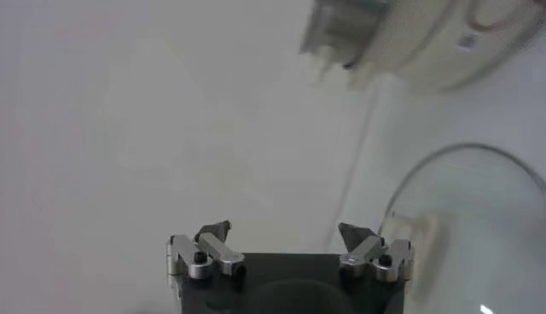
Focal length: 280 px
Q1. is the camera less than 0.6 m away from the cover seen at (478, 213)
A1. Yes

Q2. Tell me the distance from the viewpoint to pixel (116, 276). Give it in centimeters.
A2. About 69.1 cm

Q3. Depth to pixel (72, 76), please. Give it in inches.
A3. About 26.0 in

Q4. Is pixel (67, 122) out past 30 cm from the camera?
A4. Yes

